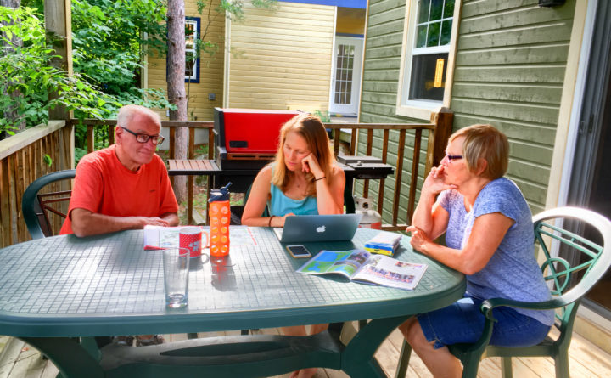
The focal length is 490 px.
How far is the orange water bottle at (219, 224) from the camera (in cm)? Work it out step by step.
Opposite edges: (220, 188), (219, 257)
Physical size ≈ 23.8 cm
Apparent size = √((220 - 219)² + (257 - 188)²) = 69 px
Depth = focal length · physical size / apparent size = 490 · 23.8 / 69 = 169.0 cm
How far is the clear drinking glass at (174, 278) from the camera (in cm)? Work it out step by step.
Opposite edges: (176, 247), (176, 309)
Physical size ≈ 16.7 cm
Apparent size = 309 - 247 = 62 px
Depth = focal length · physical size / apparent size = 490 · 16.7 / 62 = 132.0 cm
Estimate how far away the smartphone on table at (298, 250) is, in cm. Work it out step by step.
Opposite edges: (285, 247), (312, 256)
Physical size ≈ 10.0 cm
Apparent size = √((312 - 285)² + (256 - 247)²) = 28 px
Depth = focal length · physical size / apparent size = 490 · 10.0 / 28 = 175.0 cm
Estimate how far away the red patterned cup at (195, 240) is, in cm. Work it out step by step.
Opposite edges: (193, 226), (193, 257)
Physical size ≈ 10.6 cm
Apparent size = 257 - 226 = 31 px
Depth = focal length · physical size / apparent size = 490 · 10.6 / 31 = 167.5 cm
